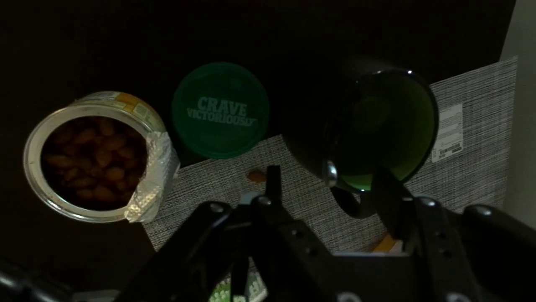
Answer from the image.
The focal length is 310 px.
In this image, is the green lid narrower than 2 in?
No
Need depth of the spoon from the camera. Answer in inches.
The distance from the camera to the spoon comes out to 5.8 in.
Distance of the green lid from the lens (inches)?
Relative to the camera, the green lid sits at a depth of 10.7 in.
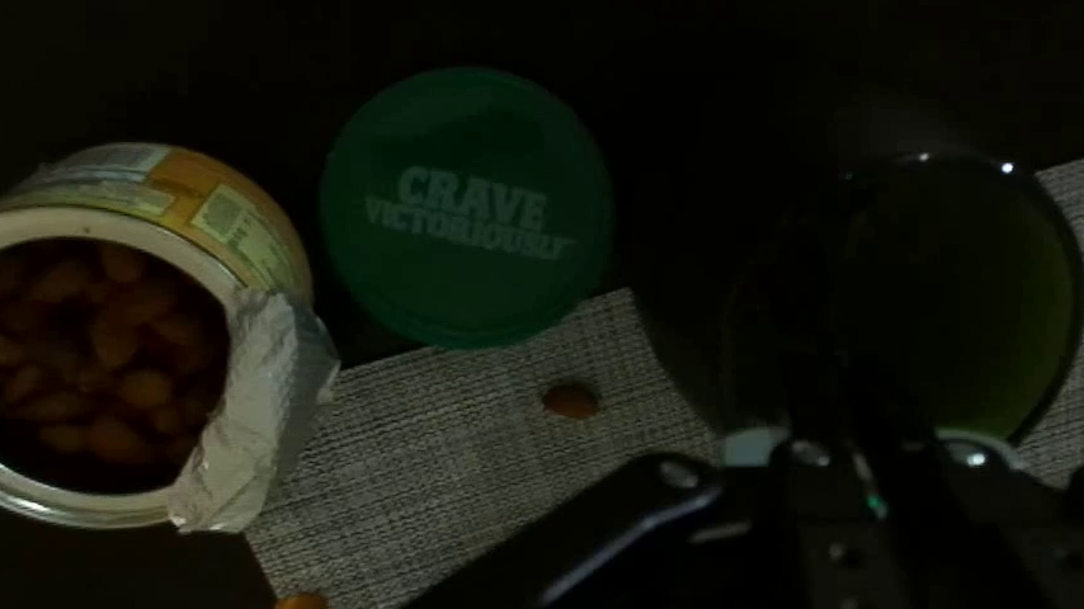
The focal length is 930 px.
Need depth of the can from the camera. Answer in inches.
The distance from the camera to the can comes out to 9.4 in.
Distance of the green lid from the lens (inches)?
Relative to the camera, the green lid sits at a depth of 10.9 in.
